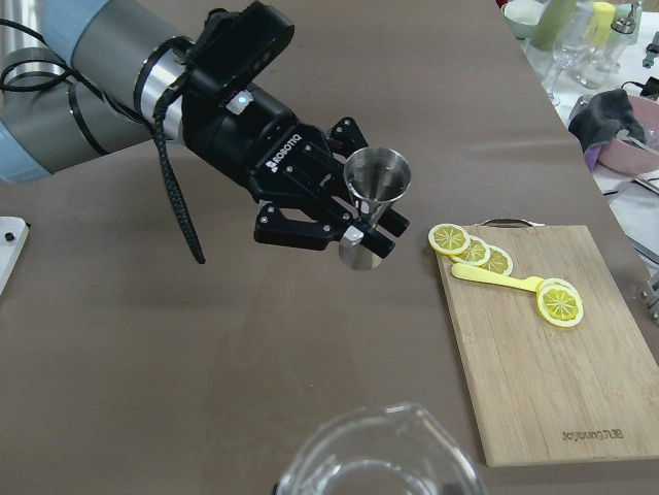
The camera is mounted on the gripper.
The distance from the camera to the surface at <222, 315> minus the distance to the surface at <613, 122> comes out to -320 mm.
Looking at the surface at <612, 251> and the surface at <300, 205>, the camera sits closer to the surface at <300, 205>.
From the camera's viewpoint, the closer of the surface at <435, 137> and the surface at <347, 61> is the surface at <435, 137>.
